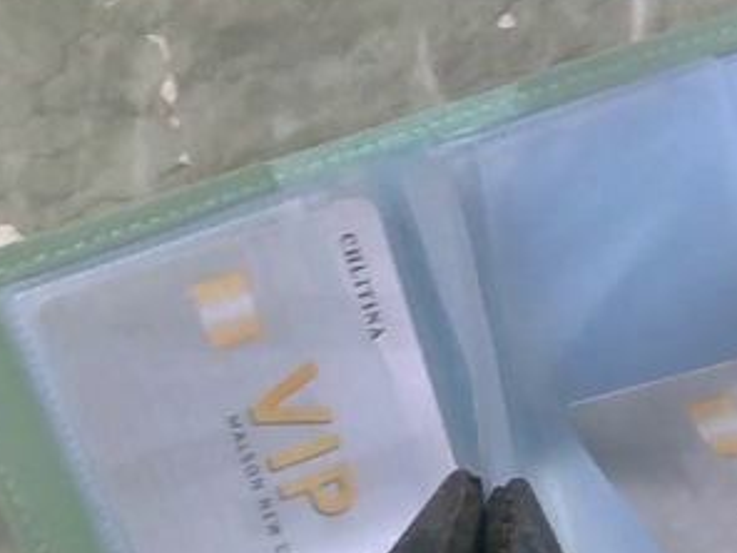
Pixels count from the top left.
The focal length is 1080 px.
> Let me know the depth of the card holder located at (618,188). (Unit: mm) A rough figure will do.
182 millimetres
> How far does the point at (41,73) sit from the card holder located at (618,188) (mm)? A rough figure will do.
94 millimetres
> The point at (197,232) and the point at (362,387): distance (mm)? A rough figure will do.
36 millimetres
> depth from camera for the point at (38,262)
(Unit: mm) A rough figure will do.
179 millimetres
